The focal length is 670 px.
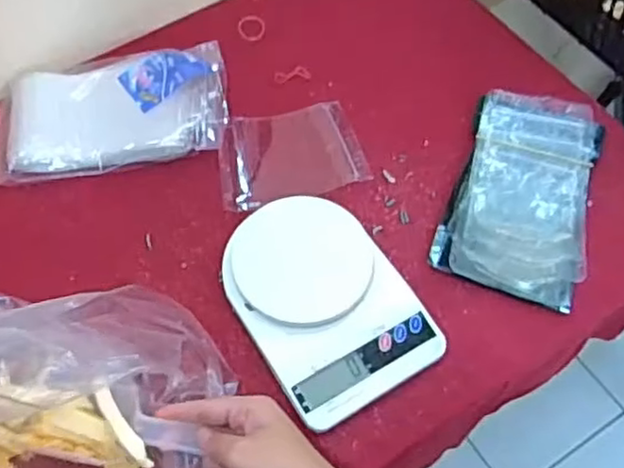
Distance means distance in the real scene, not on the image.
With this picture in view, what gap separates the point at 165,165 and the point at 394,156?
0.215 m

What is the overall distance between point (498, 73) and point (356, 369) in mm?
354

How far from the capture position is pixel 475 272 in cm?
55.8

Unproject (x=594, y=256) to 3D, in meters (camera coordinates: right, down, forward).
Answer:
(0.234, 0.018, 0.570)

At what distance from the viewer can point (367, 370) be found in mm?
521

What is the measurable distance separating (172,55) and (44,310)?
1.079 feet

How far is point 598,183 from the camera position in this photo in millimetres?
608

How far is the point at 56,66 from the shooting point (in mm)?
721

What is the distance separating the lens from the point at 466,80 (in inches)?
27.18

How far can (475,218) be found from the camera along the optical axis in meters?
0.592

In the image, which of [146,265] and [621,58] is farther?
[621,58]

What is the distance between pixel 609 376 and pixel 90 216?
114.8 cm

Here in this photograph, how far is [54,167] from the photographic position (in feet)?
1.959

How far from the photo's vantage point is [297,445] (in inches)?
16.50

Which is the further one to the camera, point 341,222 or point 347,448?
point 341,222

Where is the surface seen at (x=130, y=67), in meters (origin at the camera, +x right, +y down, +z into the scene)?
(-0.177, -0.163, 0.648)

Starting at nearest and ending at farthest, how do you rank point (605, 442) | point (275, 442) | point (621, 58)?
point (275, 442)
point (621, 58)
point (605, 442)

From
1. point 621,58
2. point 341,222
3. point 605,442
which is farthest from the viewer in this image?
point 605,442

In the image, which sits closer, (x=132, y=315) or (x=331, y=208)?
(x=132, y=315)

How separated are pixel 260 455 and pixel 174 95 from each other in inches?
13.95

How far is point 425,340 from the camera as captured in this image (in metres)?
0.532

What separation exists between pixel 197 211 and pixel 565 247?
0.318 m

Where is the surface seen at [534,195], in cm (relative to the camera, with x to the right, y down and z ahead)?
(19.9, -3.4, 61.1)
